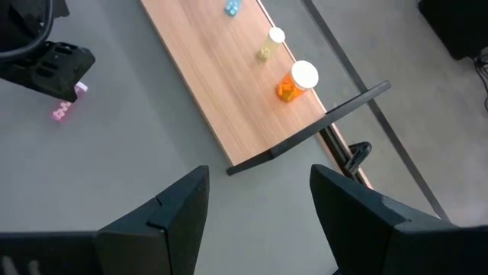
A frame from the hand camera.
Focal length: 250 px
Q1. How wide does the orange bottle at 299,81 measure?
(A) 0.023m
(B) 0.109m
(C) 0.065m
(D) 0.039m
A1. (D) 0.039m

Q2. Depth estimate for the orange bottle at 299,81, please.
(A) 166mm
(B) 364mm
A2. (B) 364mm

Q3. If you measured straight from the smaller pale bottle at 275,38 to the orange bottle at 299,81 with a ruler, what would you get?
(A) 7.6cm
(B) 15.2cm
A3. (A) 7.6cm

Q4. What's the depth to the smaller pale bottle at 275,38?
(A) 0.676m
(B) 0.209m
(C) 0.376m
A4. (C) 0.376m

